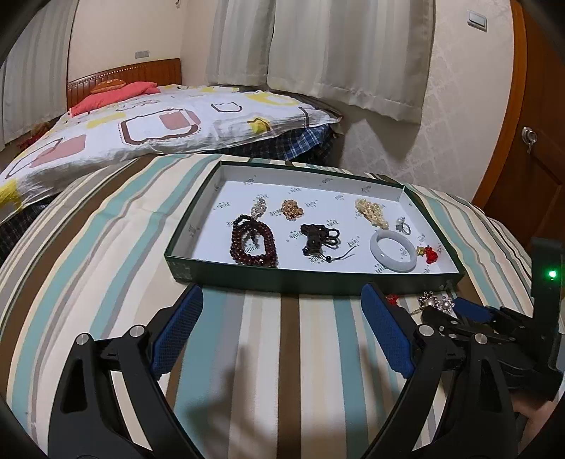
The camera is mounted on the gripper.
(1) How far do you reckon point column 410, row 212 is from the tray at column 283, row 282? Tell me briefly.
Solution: About 27.4 cm apart.
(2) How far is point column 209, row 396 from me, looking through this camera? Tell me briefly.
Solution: Point column 209, row 396 sits about 11.4 cm away.
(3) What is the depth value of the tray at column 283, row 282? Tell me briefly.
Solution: Roughly 18.4 cm from the viewpoint.
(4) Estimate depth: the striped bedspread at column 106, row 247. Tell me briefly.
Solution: The camera is 19.9 cm from the striped bedspread at column 106, row 247.
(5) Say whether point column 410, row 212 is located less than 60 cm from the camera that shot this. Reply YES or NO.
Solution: YES
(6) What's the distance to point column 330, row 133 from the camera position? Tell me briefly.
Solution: Roughly 99.6 cm from the viewpoint.
